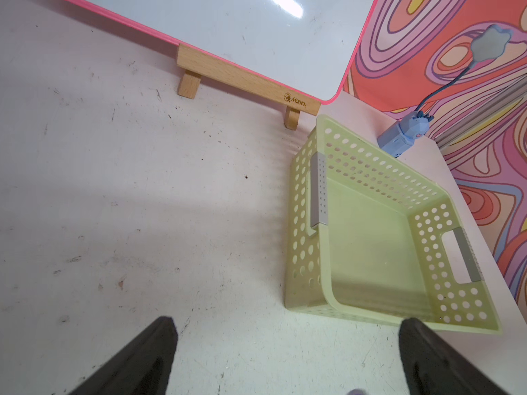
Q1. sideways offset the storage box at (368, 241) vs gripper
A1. It's 12cm right.

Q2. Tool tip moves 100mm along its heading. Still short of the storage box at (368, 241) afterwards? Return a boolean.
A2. true

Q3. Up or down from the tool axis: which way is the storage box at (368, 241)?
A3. Move down.

